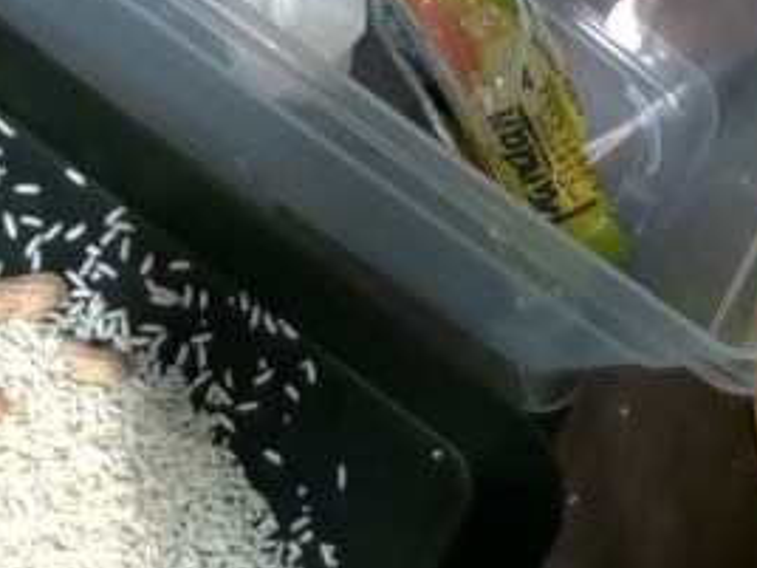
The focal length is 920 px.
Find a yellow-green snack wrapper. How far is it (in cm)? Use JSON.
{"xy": [456, 24], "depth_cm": 27.8}
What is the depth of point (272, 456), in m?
0.264
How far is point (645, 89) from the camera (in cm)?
31.5
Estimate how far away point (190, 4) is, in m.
0.181
